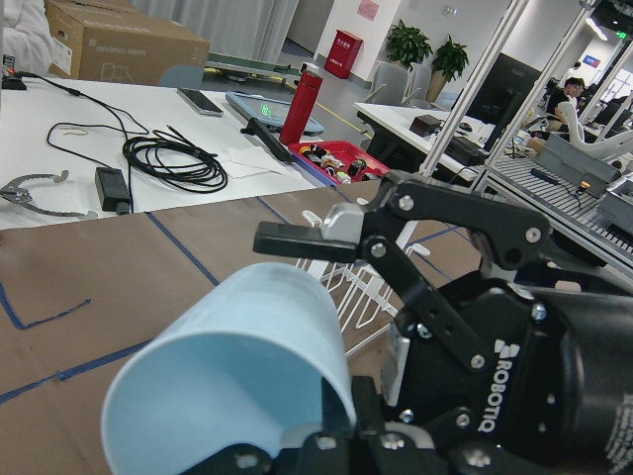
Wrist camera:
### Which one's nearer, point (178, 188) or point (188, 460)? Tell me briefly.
point (188, 460)

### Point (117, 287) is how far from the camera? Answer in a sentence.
I'd say 57 cm.

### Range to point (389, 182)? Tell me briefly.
Around 17 cm.

